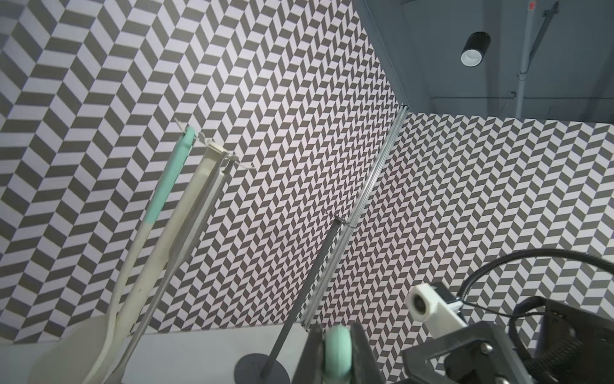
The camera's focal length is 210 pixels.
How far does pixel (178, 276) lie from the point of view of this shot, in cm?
50.7 cm

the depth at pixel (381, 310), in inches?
29.0 in

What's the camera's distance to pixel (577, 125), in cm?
60.3 cm

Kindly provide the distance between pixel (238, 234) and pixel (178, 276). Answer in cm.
15.9 cm

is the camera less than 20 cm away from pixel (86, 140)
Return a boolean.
False

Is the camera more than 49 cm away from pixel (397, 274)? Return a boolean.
True

